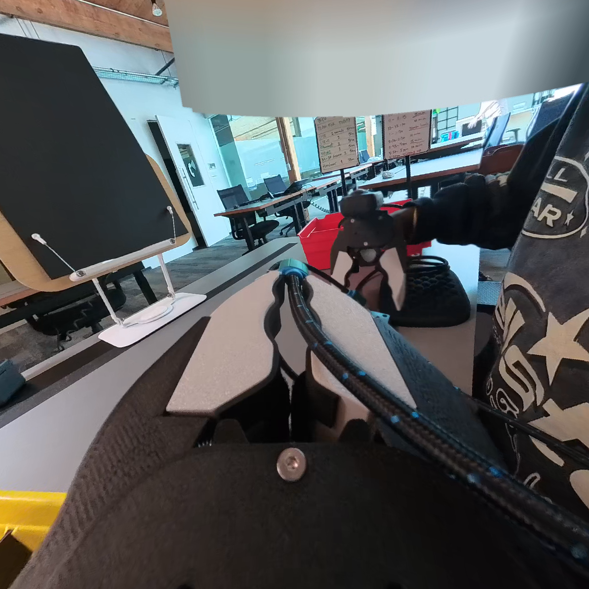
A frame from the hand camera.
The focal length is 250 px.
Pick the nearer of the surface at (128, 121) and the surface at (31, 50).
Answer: Of the surface at (128, 121) and the surface at (31, 50), the one in front from the camera's view is the surface at (31, 50).
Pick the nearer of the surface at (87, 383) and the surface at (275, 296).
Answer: Of the surface at (87, 383) and the surface at (275, 296), the one in front from the camera's view is the surface at (275, 296).
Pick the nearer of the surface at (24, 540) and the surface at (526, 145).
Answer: Of the surface at (24, 540) and the surface at (526, 145), the one in front from the camera's view is the surface at (24, 540).
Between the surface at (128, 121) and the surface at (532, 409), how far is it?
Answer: The distance from the surface at (532, 409) to the surface at (128, 121) is 566.7 cm.
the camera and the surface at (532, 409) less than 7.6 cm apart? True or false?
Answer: false
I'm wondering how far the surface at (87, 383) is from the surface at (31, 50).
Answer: The surface at (31, 50) and the surface at (87, 383) sit about 65.0 cm from each other.
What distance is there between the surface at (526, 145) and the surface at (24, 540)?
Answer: The surface at (526, 145) and the surface at (24, 540) are 65.9 cm apart.
